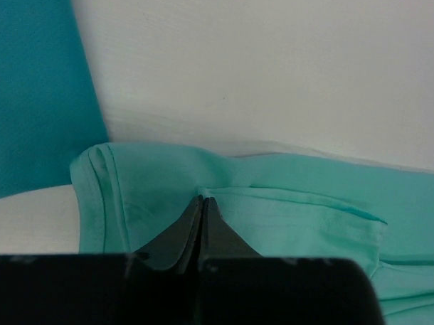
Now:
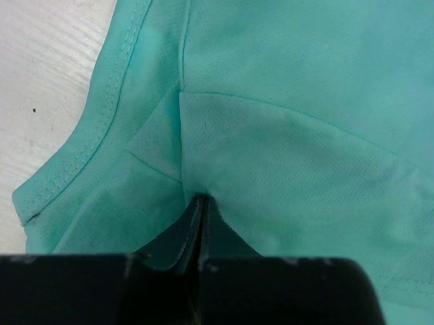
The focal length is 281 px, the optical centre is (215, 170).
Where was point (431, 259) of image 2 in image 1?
out of view
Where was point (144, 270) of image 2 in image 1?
on the gripper
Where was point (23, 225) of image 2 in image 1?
out of view
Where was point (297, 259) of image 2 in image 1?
on the gripper
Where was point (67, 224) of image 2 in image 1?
out of view
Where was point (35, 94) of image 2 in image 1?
out of view
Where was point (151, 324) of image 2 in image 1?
on the gripper
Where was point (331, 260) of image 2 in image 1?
on the gripper
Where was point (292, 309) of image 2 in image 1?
on the gripper
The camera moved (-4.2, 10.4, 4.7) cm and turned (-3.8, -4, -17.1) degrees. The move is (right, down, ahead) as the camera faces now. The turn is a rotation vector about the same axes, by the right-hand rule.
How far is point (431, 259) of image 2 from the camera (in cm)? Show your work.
Same point in image 1: out of view, so can't triangulate
Estimated depth ≈ 16.6 cm
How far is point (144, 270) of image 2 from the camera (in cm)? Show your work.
Same point in image 1: it moves with the camera, so can't triangulate
Estimated depth ≈ 3.9 cm
